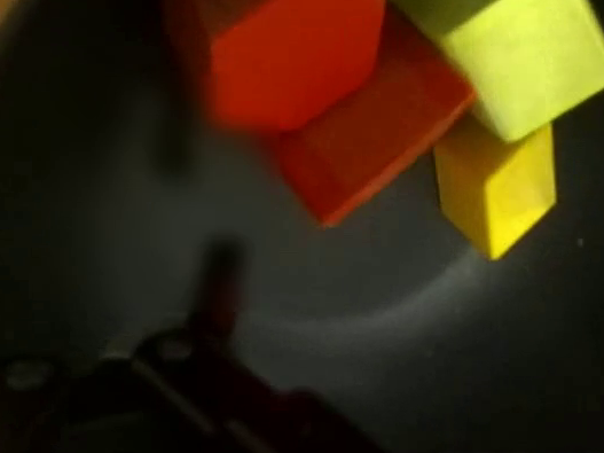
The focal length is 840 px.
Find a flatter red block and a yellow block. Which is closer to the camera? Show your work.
Flatter red block: at (375, 122), depth ≈ 16.4 cm
Yellow block: at (506, 192), depth ≈ 18.9 cm
Comparison: 16.4 < 18.9
Answer: flatter red block
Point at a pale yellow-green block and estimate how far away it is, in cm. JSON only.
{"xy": [530, 47], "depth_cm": 16.3}
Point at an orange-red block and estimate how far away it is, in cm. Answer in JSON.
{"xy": [296, 47], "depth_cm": 14.8}
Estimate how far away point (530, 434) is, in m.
0.201
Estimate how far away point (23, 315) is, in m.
0.160
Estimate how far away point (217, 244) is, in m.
0.204
